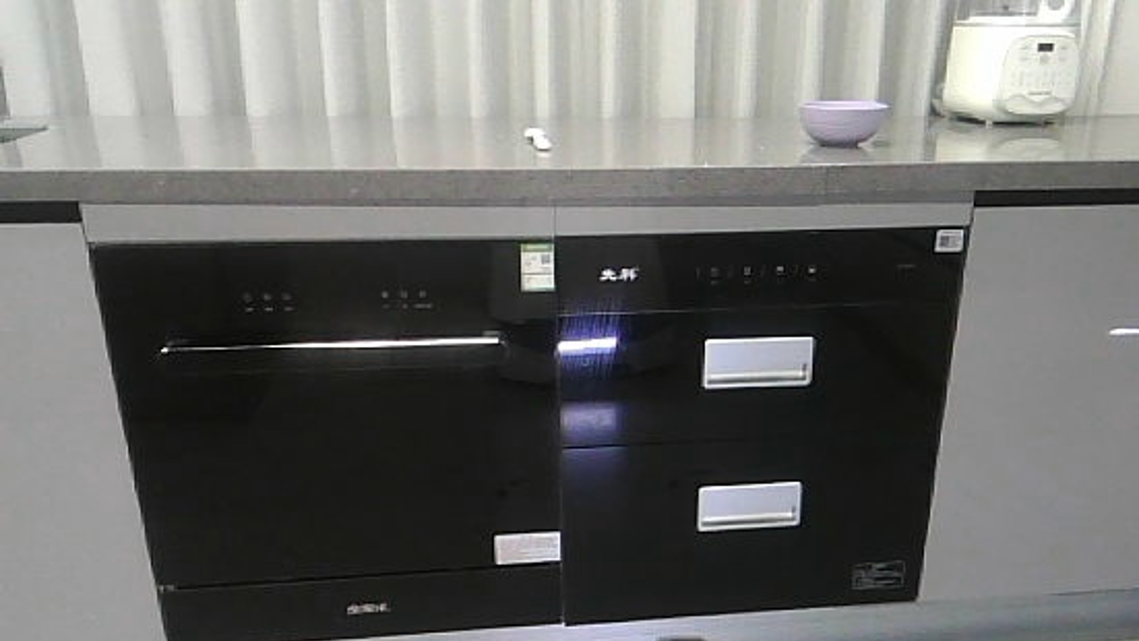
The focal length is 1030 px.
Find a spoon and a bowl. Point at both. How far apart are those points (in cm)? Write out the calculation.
Spoon: at (540, 139), depth: about 153.3 cm
Bowl: at (846, 123), depth: about 150.3 cm
Gap across the image: about 44.9 cm
Depth gap = 153.3 - 150.3 = 3.0 cm
Total distance = sqrt(gap across the image^2 + depth gap^2) = sqrt(44.9^2 + 3.0^2) = 45.0 cm
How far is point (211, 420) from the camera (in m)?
1.397
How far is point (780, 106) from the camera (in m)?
1.988
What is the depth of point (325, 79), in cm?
184.6
